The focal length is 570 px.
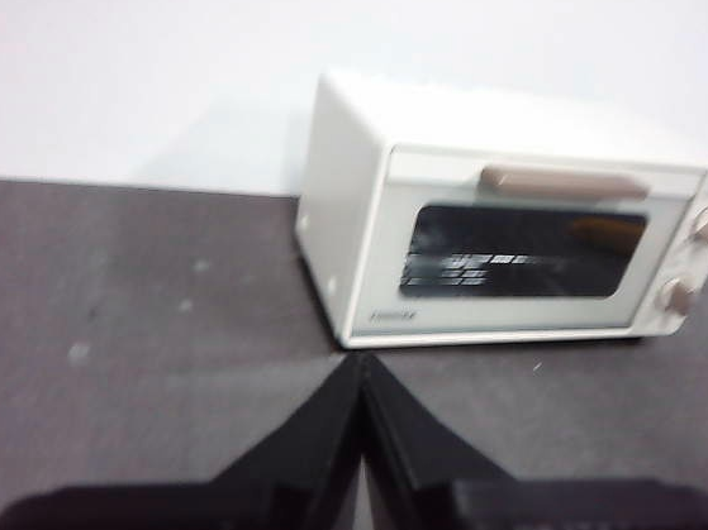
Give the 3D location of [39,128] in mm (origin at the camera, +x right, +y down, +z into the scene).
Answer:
(-371, -162, 686)

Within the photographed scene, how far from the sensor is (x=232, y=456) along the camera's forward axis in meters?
0.40

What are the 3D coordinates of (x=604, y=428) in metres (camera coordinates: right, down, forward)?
(0.210, 0.137, 0.485)

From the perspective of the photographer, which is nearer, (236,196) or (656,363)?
(656,363)

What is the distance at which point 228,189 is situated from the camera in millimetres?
789

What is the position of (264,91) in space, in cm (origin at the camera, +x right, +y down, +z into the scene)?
(-11.5, -22.2, 73.3)

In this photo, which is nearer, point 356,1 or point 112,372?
point 112,372

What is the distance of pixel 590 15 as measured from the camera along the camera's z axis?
2.626ft

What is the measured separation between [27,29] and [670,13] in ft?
2.79

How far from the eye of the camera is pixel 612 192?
453mm

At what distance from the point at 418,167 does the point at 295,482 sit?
1.155 feet

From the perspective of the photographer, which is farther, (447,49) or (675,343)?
(447,49)

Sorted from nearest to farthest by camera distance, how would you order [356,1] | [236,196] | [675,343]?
1. [675,343]
2. [356,1]
3. [236,196]

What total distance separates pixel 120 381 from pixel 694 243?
51.1 cm

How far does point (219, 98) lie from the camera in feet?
2.37

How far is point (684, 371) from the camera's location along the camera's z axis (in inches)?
23.01

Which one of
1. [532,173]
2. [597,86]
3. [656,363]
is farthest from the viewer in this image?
[597,86]

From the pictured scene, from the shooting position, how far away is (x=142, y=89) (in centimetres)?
69.3

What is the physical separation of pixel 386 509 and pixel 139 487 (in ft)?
0.16

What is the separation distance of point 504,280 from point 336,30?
408 millimetres

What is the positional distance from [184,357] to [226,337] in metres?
0.04

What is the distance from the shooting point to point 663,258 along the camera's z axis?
0.54m

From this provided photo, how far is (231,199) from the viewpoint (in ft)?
2.49
